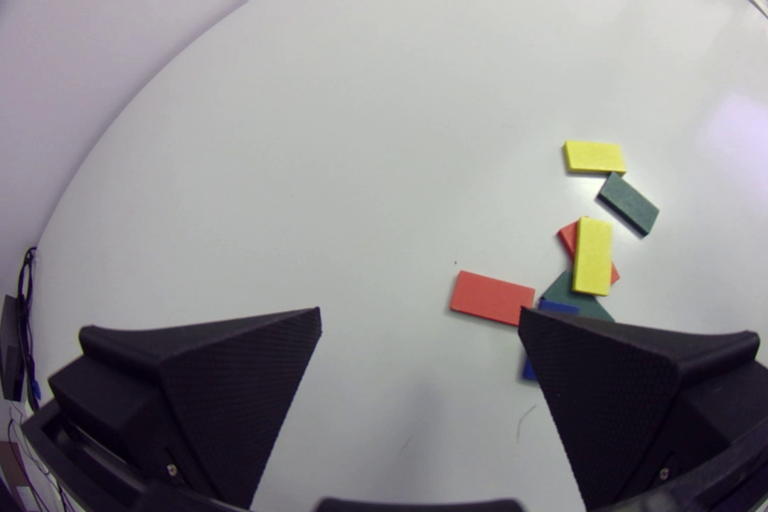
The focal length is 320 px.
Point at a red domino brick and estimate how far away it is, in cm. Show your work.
Position in the image: (486, 297)
Edges: (487, 318), (497, 279)
Span in pixels = √((497 - 487)² + (318 - 279)²) = 40 px
Actual span ≈ 2.1 cm
Distance = focal length · actual span / span in pixels = 320 · 2.1 / 40 = 16.8 cm
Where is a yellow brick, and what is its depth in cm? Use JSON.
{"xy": [594, 230], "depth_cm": 15.9}
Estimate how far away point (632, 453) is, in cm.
4.2
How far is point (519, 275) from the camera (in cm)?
16.8
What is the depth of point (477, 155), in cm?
19.5
